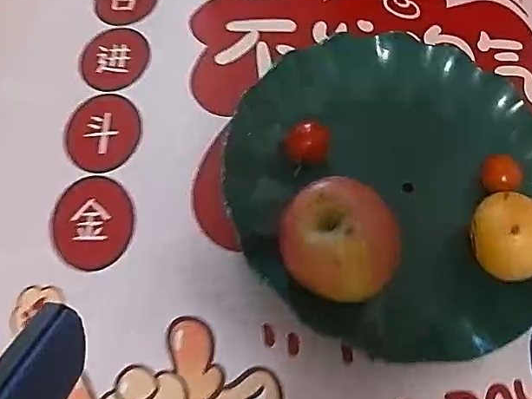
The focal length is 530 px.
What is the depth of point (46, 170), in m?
0.327
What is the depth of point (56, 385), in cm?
9.4
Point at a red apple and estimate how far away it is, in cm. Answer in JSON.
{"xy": [340, 238], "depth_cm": 26.3}
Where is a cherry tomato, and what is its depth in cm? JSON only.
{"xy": [500, 175], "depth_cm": 34.3}
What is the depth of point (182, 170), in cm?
34.1
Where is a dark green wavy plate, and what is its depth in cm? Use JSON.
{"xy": [413, 116], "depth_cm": 37.8}
